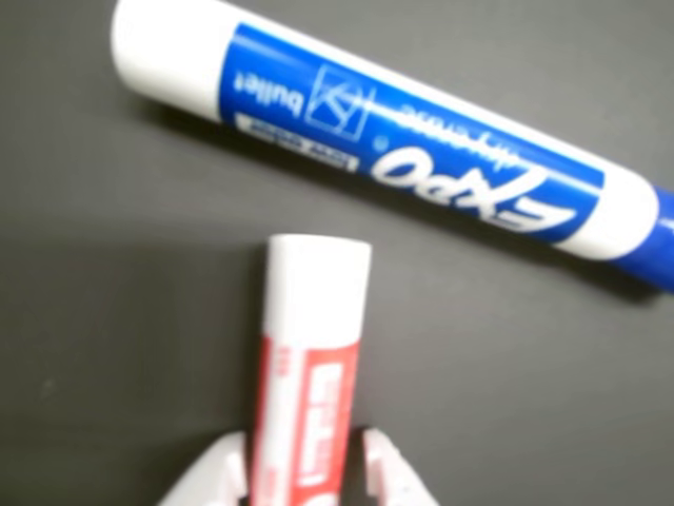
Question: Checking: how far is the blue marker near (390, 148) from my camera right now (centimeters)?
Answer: 6.0 cm

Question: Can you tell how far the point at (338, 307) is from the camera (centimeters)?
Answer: 6.3 cm

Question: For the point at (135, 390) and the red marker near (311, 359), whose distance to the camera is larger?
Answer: The point at (135, 390)

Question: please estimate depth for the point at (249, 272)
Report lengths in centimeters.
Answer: 8.1 cm

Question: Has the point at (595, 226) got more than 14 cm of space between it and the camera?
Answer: No

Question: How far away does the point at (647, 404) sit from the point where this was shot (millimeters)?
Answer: 89 mm

